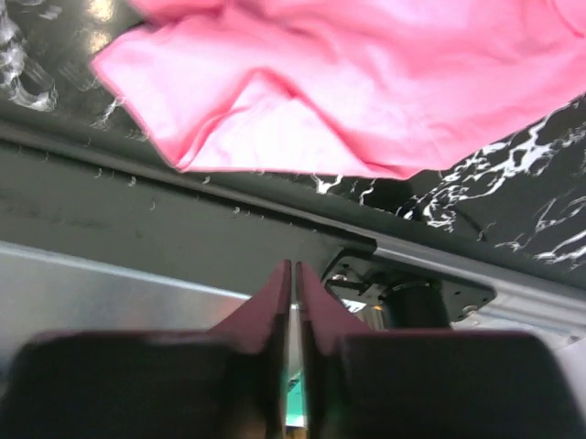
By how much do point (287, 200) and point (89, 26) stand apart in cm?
17.7

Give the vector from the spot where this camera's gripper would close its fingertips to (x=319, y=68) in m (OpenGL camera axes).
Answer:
(0.015, 0.109, -0.056)

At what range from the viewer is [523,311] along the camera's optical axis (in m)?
0.446

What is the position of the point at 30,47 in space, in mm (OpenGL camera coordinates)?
(-157, 104, -209)

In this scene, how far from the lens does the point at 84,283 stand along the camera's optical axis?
37.2 cm

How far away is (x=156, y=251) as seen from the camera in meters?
0.338

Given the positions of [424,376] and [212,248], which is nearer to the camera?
[424,376]

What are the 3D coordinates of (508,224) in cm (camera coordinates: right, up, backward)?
(19.8, -0.1, -33.2)

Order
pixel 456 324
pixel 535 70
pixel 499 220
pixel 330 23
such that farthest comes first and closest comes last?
1. pixel 456 324
2. pixel 499 220
3. pixel 535 70
4. pixel 330 23

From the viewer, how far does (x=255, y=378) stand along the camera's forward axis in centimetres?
4.9

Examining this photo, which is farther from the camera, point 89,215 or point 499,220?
point 499,220

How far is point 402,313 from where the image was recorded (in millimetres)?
352

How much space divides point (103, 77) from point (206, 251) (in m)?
0.174

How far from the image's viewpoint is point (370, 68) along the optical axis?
203mm

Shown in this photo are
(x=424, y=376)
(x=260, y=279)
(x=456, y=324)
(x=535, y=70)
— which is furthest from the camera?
(x=456, y=324)

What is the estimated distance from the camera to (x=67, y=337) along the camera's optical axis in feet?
0.114

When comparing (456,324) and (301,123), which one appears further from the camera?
(456,324)

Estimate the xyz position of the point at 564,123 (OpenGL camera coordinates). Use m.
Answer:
(0.193, 0.072, -0.255)

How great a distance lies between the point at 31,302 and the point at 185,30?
36.8 centimetres

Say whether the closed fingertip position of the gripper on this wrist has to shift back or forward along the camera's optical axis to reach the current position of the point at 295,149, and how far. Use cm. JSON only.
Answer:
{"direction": "forward", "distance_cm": 10.5}

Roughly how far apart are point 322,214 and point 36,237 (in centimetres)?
25.9

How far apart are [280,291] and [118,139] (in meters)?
0.208

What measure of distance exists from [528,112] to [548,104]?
12mm

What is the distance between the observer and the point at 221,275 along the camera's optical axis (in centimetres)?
36.9

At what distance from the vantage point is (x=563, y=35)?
8.18 inches

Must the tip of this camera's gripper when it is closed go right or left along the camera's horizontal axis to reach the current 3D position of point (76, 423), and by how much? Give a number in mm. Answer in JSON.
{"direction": "left", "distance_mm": 17}

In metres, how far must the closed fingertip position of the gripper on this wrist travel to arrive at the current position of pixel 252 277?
0.231
